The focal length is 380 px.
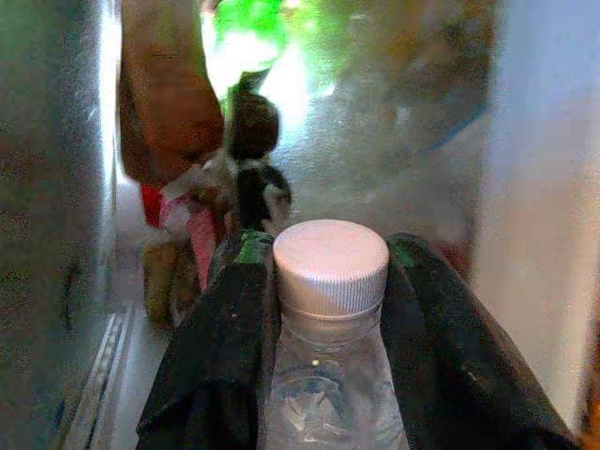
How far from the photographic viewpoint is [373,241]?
0.088 m

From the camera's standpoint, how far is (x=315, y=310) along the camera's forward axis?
0.081 m

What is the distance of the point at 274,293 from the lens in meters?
0.081

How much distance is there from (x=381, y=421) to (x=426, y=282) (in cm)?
4.8

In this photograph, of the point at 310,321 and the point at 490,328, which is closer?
the point at 490,328

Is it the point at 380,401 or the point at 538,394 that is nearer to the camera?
the point at 538,394

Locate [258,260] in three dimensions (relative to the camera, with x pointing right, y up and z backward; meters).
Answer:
(-0.009, -0.008, -0.079)

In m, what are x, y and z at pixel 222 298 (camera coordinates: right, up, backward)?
(-0.014, -0.013, -0.067)

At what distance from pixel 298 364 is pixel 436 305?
0.141 feet

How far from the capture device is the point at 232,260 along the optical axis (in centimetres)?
7.9

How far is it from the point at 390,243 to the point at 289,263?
24mm

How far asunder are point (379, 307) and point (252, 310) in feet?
0.109

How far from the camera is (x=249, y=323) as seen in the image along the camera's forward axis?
6.3 centimetres

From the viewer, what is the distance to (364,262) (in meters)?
0.081

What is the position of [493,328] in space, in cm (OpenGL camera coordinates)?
(3.1, -1.7, -6.1)

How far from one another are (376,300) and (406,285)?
10 mm

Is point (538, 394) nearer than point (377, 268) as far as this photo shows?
Yes

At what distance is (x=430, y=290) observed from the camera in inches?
2.70

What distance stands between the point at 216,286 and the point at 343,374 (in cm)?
4.5

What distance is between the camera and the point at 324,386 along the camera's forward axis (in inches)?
3.76

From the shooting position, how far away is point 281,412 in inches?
3.82
